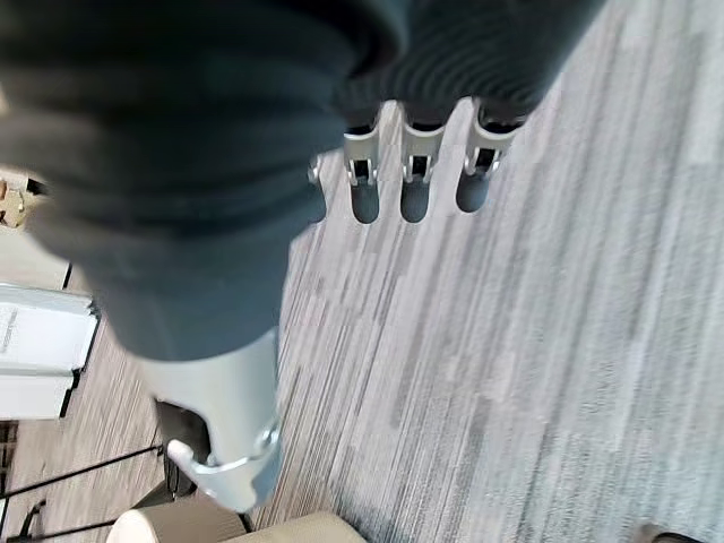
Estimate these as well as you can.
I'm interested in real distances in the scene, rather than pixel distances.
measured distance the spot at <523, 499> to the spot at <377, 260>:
57.5 cm.
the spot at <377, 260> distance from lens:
92.0 cm.
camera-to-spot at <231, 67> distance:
4.4 cm.
